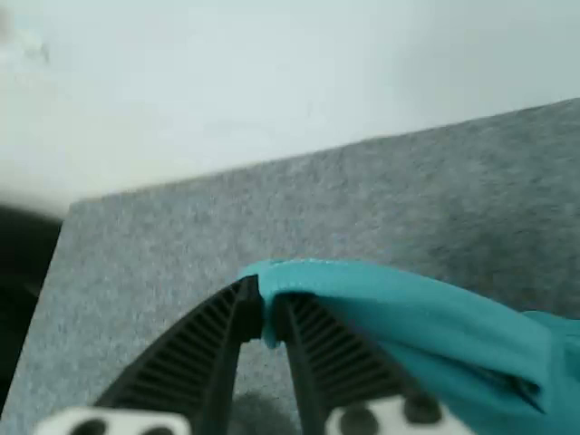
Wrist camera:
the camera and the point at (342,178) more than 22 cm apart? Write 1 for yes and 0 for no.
1
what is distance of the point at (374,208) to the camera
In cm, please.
Roughly 35.7 cm
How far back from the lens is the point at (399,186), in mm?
Roughly 359 mm
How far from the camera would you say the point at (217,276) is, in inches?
Roughly 15.1 in
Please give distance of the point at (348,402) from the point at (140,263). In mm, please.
Roughly 386 mm
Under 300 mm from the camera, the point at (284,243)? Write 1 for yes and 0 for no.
0
